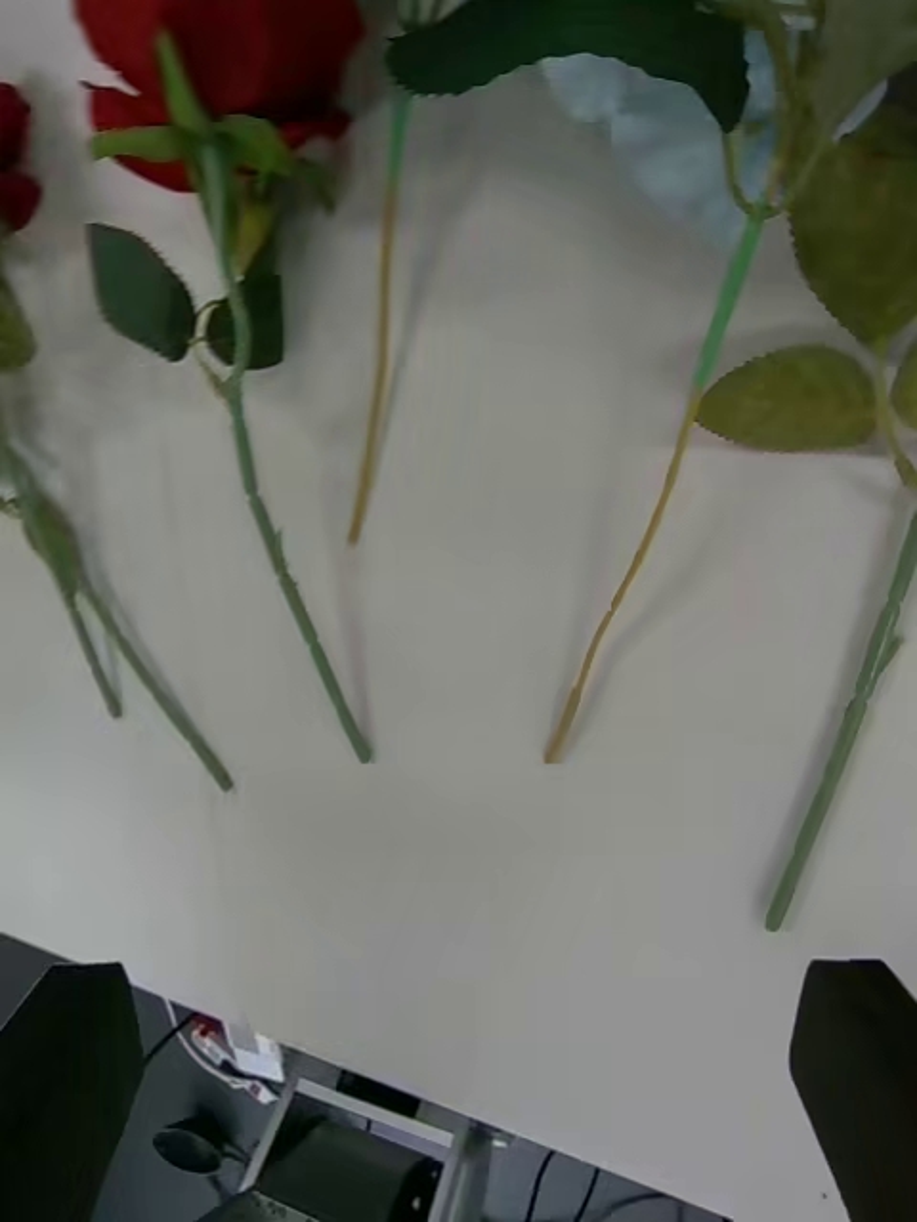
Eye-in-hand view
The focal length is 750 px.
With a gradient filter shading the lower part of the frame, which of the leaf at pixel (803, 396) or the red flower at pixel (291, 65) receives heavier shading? The leaf
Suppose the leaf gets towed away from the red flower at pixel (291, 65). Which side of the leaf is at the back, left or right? Left
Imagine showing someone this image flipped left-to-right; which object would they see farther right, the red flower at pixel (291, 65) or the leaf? The red flower
